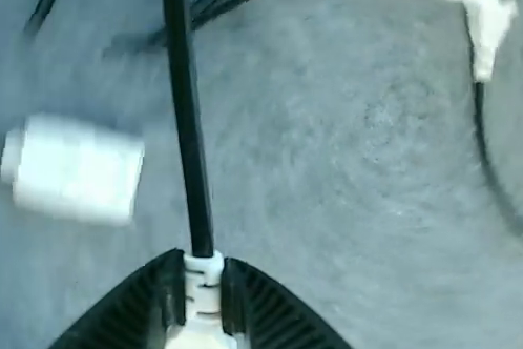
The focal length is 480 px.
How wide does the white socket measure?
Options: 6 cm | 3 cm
6 cm
